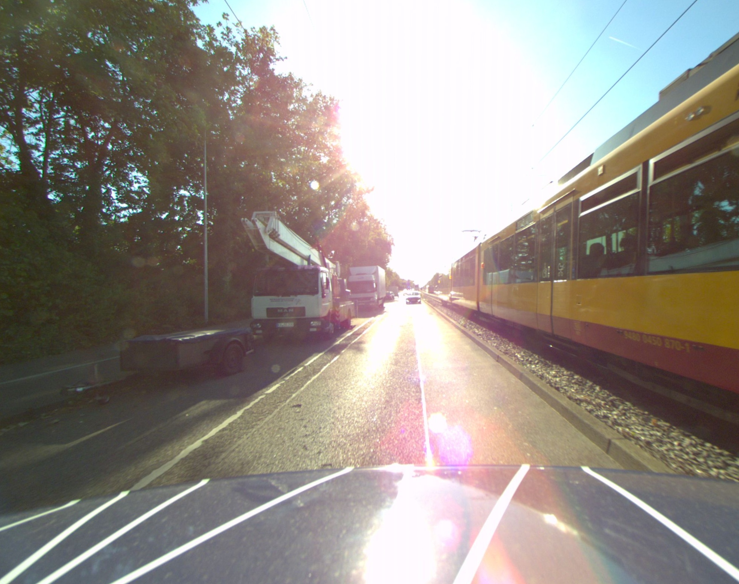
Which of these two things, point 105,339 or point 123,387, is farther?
point 105,339

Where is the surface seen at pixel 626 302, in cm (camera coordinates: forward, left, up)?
(382, -317, -13)

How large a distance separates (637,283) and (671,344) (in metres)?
0.82

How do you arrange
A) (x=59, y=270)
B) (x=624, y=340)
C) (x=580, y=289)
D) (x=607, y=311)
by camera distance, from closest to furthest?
(x=624, y=340) → (x=607, y=311) → (x=580, y=289) → (x=59, y=270)

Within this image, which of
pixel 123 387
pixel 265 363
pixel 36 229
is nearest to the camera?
pixel 123 387

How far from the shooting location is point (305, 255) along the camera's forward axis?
469 inches

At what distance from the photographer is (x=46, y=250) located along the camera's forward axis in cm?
950

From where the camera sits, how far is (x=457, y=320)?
16013mm

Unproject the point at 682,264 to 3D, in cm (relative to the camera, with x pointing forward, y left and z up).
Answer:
(294, -303, 26)

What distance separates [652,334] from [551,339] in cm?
286

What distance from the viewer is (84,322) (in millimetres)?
10397

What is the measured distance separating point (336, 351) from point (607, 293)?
7.18 m

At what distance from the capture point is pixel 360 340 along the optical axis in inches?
463

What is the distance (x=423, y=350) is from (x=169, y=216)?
24.2m

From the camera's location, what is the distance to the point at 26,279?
8.90 metres

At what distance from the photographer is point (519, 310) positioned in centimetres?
800

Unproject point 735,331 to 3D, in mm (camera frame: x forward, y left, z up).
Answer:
(2409, -2971, -315)

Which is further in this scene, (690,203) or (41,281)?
(41,281)

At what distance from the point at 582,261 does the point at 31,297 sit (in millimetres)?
11766

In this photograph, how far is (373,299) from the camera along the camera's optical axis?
27036 millimetres

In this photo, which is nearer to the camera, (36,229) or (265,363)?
(265,363)

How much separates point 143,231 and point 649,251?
23387mm

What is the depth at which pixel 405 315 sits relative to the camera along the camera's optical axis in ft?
72.8
